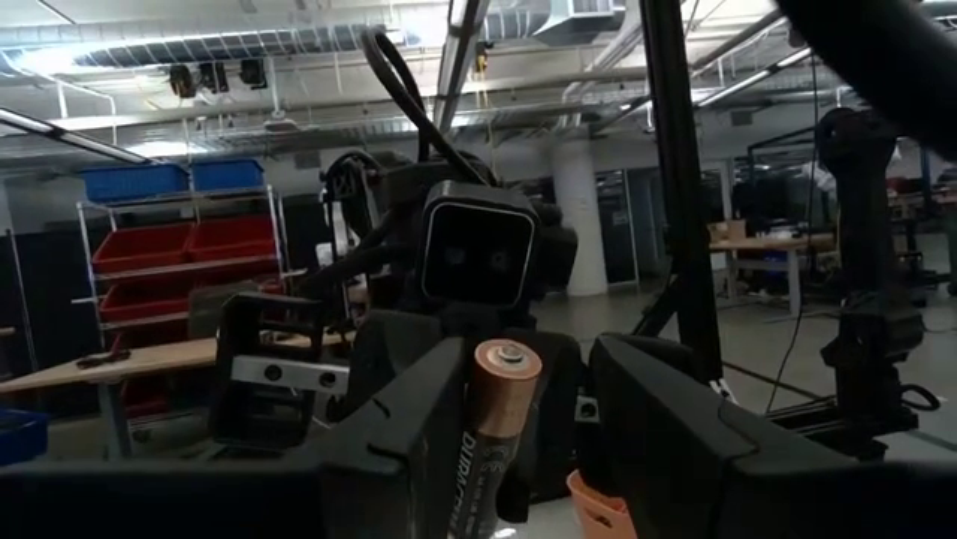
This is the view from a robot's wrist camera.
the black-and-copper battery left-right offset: 0.2 inches to the left
